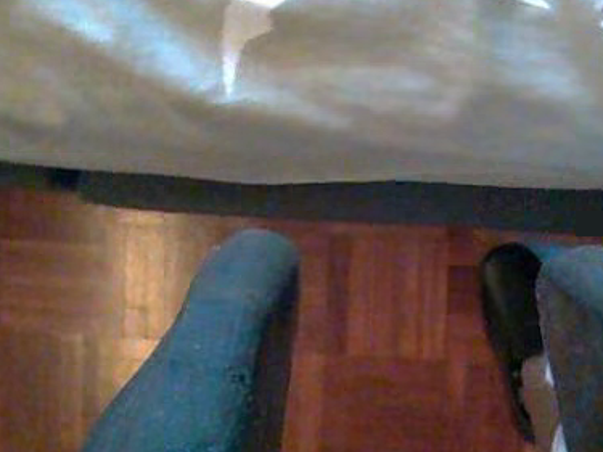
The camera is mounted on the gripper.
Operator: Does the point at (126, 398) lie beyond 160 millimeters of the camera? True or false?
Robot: false
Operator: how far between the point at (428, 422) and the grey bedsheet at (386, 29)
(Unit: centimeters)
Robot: roughly 53.7 centimeters
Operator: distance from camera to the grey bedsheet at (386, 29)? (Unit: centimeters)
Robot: roughly 23.7 centimeters
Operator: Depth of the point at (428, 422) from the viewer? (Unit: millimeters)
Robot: roughly 681 millimeters
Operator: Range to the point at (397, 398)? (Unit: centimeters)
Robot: roughly 68.7 centimeters
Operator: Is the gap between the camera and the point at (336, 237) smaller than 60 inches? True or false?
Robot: true
